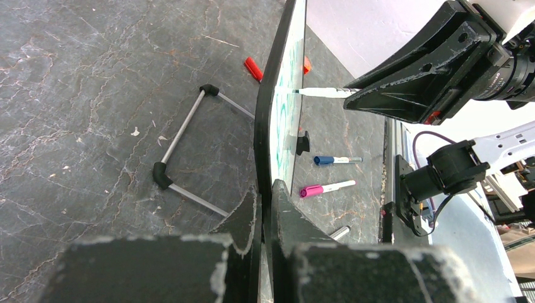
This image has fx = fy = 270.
Along where the gripper points, the separation between its tips and the marker @ (315, 189) is 11.8 cm.
Horizontally, the marker @ (315, 189) is offset from the gripper to the right.
